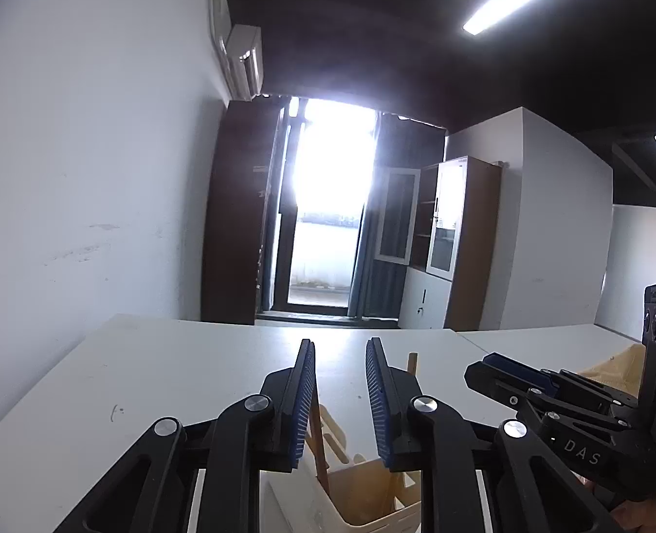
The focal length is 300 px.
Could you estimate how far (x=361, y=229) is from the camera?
2.926 meters

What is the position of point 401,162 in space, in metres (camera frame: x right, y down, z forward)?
(0.738, -1.067, 2.859)

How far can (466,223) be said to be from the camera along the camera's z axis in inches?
81.37

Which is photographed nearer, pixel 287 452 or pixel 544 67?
pixel 287 452

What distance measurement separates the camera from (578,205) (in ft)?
6.313

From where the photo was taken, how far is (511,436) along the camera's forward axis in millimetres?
63

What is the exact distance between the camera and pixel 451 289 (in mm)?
2126

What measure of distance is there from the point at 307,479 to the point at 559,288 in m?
2.718

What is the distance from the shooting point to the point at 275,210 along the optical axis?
285.8cm

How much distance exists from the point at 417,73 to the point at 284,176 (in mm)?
1647

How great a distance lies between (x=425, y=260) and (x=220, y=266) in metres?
1.715

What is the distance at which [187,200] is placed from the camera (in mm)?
1515

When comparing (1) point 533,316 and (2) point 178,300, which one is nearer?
(2) point 178,300

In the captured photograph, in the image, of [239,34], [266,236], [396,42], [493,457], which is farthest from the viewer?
[266,236]

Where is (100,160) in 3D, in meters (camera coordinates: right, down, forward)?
(-0.643, -0.302, 0.623)

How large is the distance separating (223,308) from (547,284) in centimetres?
258.1

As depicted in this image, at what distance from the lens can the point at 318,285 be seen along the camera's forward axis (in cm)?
321.4

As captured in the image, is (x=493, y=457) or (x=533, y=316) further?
(x=533, y=316)

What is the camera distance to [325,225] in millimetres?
3088

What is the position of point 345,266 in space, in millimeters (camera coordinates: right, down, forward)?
(185, 0, 3197)

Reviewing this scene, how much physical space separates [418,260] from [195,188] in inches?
77.91

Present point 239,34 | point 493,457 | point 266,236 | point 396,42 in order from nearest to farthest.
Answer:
point 493,457 < point 239,34 < point 396,42 < point 266,236

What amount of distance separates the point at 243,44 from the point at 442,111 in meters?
2.105
